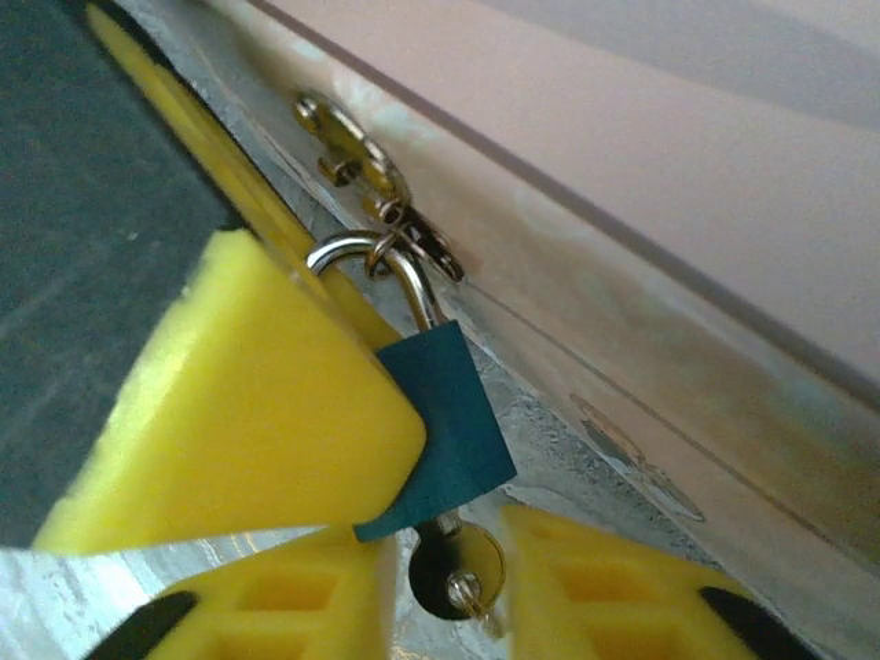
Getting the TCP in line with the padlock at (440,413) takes zero centimetres left and three centimetres up.
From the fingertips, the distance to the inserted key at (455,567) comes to one centimetre.
